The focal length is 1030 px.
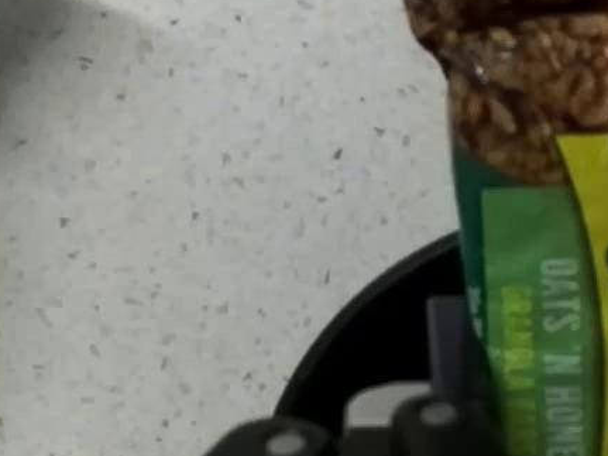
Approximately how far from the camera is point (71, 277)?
0.255 meters

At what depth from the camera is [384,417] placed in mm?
138

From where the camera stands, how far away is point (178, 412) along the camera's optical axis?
9.85 inches

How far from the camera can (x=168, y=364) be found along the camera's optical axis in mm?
250

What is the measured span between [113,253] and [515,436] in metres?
0.134

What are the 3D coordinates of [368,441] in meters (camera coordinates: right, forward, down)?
(0.008, 0.130, 0.027)

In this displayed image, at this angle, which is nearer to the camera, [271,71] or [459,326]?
[459,326]

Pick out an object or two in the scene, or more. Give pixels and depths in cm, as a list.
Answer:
- bowl [367, 321]: 17.9 cm
- green packet [601, 180]: 14.0 cm

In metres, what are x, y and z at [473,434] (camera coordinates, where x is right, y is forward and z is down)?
(0.020, 0.121, 0.024)

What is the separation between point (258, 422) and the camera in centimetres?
12.5

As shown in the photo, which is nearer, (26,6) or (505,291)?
(505,291)

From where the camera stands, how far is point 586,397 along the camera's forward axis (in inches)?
5.59

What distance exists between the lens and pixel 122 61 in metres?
0.252

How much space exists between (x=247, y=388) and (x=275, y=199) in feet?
0.149

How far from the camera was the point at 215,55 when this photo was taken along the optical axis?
0.248 m

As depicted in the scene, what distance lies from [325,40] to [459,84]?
10.3cm

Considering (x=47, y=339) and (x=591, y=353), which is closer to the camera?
(x=591, y=353)
